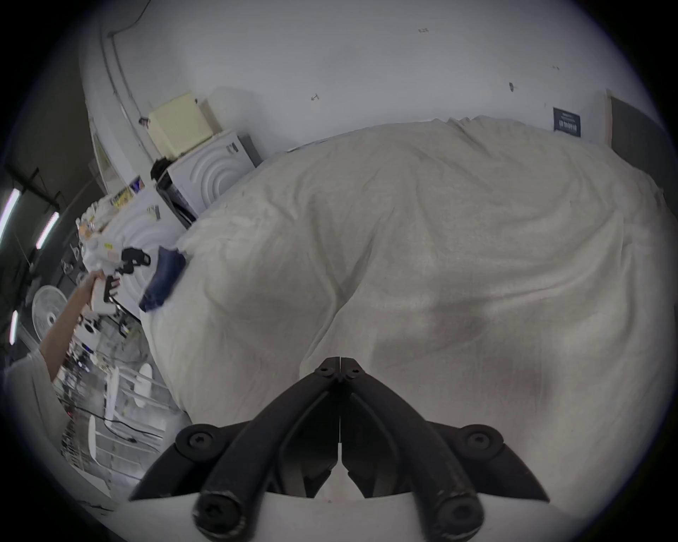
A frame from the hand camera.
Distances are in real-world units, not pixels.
[INFO] point (207, 296) → point (379, 374) length: 33cm.
[INFO] more distant: point (207, 296) or point (357, 346): Point (207, 296).
[INFO] point (379, 374) depth value: 15cm.
[INFO] distance point (197, 252) to point (361, 119): 95cm.
[INFO] further back: point (197, 252) or point (323, 343): Point (197, 252).
